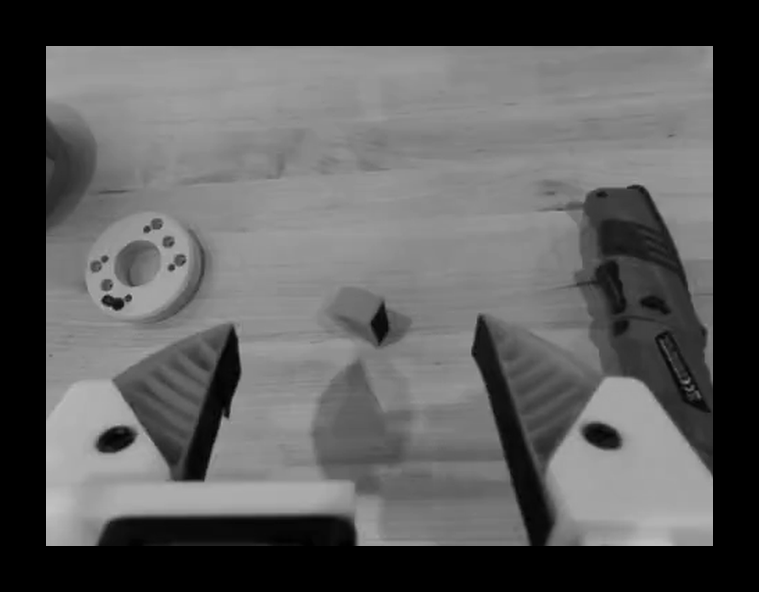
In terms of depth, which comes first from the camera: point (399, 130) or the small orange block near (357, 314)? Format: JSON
{"answer": "small orange block near (357, 314)"}
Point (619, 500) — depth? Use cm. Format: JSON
{"answer_cm": 10.3}
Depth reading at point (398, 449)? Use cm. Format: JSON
{"answer_cm": 35.9}
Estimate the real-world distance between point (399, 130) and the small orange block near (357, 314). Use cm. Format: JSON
{"answer_cm": 19.2}
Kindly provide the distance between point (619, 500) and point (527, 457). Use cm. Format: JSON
{"answer_cm": 2.3}
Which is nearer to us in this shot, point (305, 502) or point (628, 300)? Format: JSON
{"answer": "point (305, 502)"}
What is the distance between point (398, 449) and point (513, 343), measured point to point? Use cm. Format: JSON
{"answer_cm": 21.9}
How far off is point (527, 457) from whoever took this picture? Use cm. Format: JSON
{"answer_cm": 12.3}
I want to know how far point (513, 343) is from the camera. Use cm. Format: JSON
{"answer_cm": 16.3}
